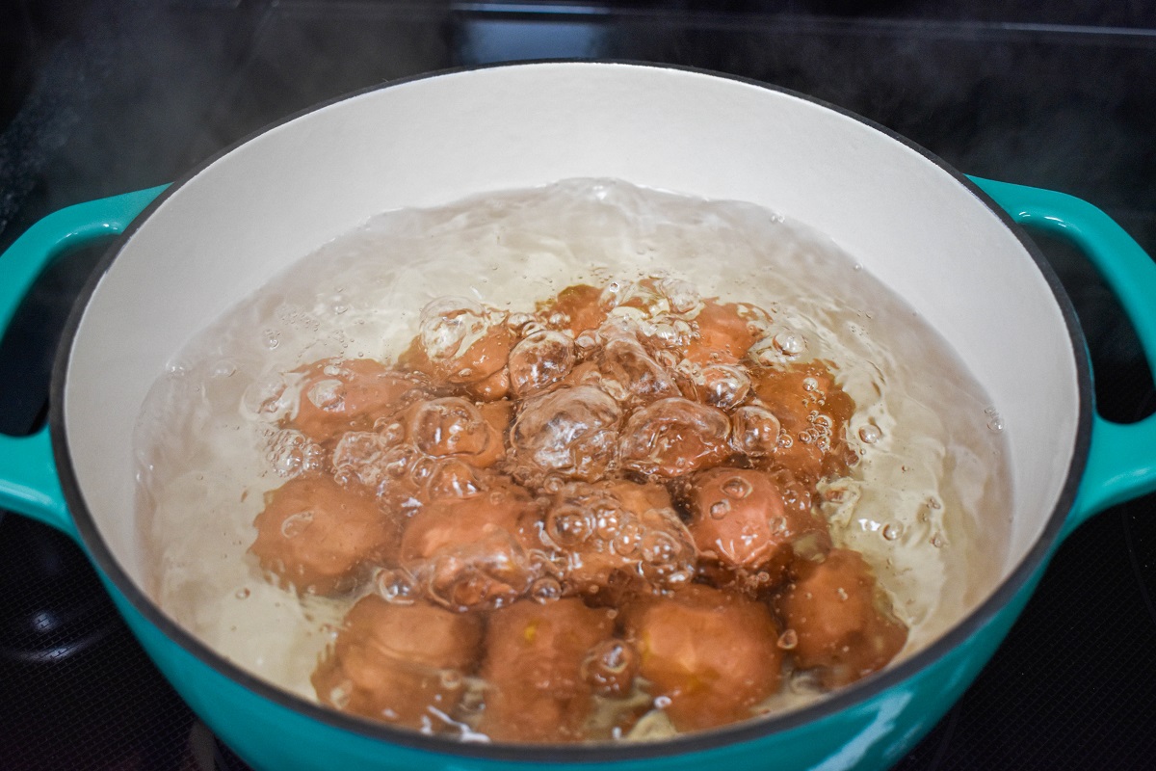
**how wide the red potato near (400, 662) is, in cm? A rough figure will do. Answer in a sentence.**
It measures about 5 cm.

